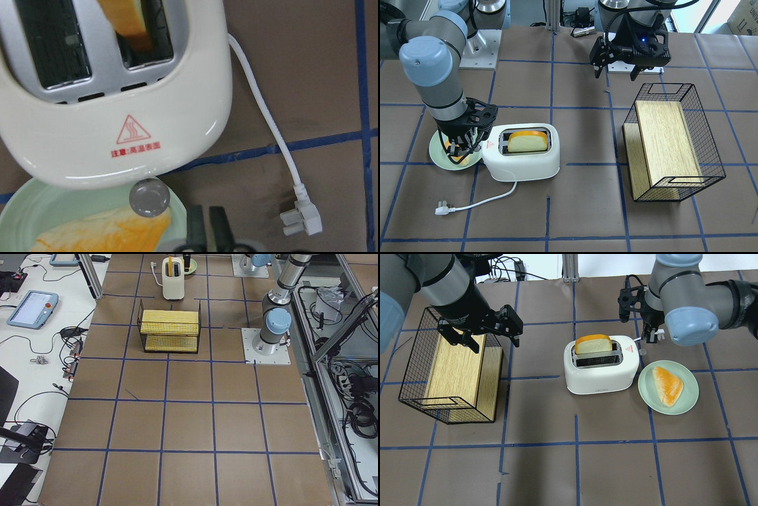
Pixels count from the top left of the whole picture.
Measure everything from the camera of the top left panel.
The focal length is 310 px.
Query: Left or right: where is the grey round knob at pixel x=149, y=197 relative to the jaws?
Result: left
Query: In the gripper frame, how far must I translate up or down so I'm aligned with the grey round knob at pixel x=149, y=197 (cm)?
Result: up: 0.4
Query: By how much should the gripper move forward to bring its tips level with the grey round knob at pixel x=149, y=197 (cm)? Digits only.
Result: 3.2
